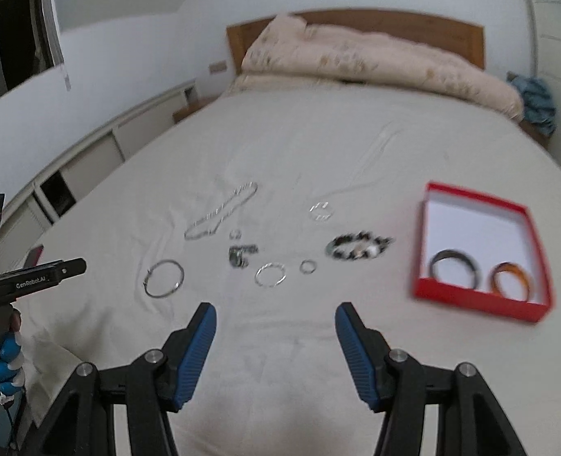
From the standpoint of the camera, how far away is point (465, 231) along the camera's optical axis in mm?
308

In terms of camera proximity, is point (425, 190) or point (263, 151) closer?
point (425, 190)

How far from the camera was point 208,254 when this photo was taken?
363 millimetres

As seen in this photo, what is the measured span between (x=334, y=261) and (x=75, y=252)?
0.56 m

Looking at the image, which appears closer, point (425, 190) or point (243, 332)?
point (243, 332)

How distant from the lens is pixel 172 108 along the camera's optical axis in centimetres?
171.3

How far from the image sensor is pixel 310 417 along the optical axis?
0.592ft

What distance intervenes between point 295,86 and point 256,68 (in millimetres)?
287

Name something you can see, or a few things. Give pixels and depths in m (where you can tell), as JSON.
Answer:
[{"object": "dark bangle", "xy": [454, 266]}, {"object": "beaded bracelet", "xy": [357, 247]}, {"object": "red box", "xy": [484, 248], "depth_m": 0.277}, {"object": "amber bangle", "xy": [511, 279]}]

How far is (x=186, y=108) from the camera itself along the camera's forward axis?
1.75 metres

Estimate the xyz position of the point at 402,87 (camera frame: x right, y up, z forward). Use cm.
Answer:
(63.4, 74.0, 105.1)

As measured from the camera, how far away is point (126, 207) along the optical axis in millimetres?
536

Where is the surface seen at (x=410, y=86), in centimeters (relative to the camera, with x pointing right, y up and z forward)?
(66.7, 73.4, 101.3)

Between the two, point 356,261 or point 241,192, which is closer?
point 356,261

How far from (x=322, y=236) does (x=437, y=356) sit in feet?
0.73

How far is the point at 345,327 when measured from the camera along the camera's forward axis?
97 mm

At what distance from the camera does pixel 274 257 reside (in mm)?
340

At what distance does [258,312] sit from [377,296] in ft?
0.46
